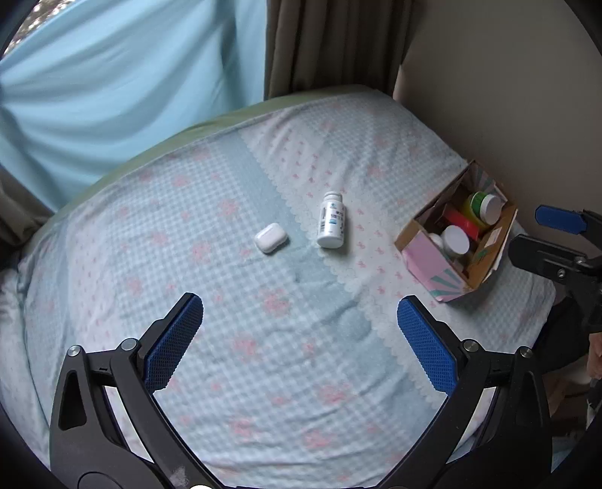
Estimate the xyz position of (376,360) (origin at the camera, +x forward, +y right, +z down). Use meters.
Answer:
(0.334, 0.127, 0.220)

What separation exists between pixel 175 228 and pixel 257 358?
31.0 centimetres

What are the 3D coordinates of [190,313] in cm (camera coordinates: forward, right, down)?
(9.4, -5.2, 3.9)

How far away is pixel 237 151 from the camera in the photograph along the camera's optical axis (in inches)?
21.75

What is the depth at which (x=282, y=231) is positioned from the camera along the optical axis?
1.427 feet

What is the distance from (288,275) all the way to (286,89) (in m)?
0.68

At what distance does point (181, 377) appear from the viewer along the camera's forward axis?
0.984 ft

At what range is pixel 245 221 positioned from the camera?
45.7 centimetres

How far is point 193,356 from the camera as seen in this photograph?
323 millimetres

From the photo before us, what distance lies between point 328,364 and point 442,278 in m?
0.25

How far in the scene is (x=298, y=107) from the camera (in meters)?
0.64

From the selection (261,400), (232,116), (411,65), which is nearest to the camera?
(261,400)

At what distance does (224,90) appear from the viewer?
77.3cm

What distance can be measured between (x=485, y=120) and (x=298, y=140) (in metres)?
0.69

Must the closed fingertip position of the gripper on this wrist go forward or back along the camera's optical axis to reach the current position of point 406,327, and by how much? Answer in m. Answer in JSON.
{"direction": "back", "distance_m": 0.032}

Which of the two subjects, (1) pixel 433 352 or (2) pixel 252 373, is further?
(2) pixel 252 373

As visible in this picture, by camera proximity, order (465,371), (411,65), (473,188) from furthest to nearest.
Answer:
(411,65), (473,188), (465,371)

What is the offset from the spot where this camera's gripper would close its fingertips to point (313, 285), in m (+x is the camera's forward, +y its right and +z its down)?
(0.271, 0.022, 0.061)

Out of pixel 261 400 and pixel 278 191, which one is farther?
pixel 278 191

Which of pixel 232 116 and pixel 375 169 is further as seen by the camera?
pixel 232 116

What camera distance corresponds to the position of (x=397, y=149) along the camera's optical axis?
58.0cm

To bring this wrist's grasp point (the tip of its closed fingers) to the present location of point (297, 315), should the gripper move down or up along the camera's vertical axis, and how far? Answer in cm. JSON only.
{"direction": "down", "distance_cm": 10.8}

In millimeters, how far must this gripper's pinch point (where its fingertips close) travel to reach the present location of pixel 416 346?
71

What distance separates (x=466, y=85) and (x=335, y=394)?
3.261ft

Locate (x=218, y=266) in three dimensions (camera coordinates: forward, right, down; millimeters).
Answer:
(408, -155, 65)

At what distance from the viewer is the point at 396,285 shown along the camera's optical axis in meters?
0.40

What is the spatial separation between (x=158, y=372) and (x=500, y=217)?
660 mm
